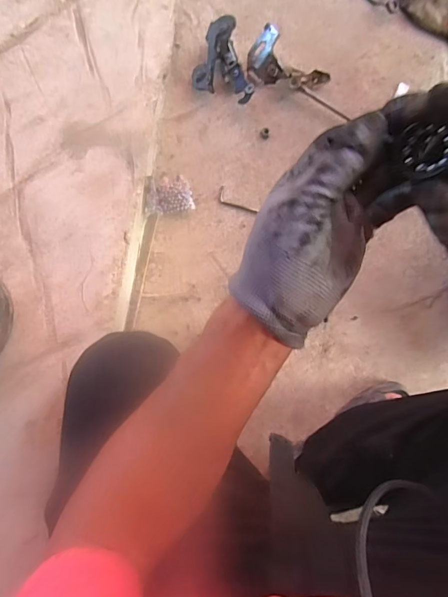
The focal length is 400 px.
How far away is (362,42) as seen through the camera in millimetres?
745

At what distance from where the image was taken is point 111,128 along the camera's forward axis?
59.4 centimetres

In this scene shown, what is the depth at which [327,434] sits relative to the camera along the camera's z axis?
2.089 feet

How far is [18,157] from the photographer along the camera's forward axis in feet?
1.837

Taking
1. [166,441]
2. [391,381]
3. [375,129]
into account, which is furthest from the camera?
[391,381]

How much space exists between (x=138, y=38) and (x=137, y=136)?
0.194 meters

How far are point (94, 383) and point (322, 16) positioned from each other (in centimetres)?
75.7

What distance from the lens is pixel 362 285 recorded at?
0.732m

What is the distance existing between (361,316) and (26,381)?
557 millimetres

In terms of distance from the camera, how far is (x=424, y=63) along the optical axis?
0.767 m

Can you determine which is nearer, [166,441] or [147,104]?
[166,441]

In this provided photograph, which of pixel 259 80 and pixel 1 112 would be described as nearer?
pixel 1 112

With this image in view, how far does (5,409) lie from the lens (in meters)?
0.469

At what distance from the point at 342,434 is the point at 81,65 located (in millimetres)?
694

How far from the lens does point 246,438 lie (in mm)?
695

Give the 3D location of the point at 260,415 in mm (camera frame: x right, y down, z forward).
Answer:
(63, 205, 700)

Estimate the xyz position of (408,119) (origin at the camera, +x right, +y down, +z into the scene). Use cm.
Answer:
(10.4, -10.1, 22.6)

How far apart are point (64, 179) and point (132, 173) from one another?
0.307ft

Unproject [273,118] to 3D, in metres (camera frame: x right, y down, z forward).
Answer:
(0.090, -0.324, 0.721)

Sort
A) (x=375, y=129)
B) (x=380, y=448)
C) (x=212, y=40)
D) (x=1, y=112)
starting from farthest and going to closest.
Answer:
(x=212, y=40)
(x=1, y=112)
(x=380, y=448)
(x=375, y=129)

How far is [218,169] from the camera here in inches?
27.66

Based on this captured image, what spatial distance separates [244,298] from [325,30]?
0.711 metres

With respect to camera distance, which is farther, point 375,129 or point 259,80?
point 259,80
